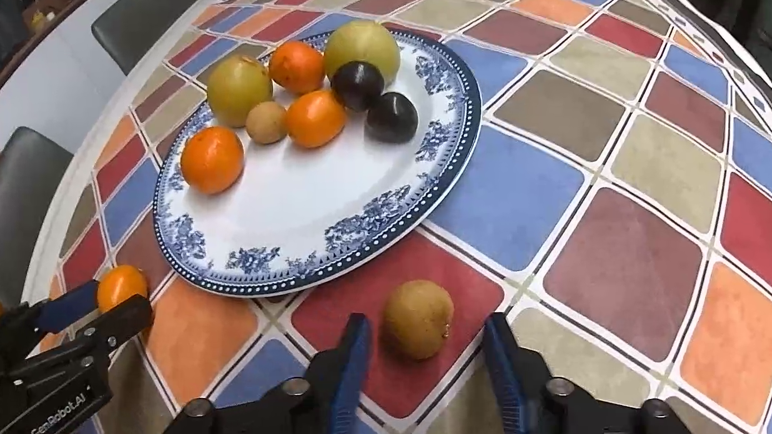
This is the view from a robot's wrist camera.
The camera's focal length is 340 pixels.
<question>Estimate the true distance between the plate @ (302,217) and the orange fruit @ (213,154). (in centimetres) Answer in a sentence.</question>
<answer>The distance separating the plate @ (302,217) and the orange fruit @ (213,154) is roughly 6.5 cm.</answer>
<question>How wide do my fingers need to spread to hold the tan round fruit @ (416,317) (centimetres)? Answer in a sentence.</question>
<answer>The tan round fruit @ (416,317) is roughly 2.3 cm across.</answer>
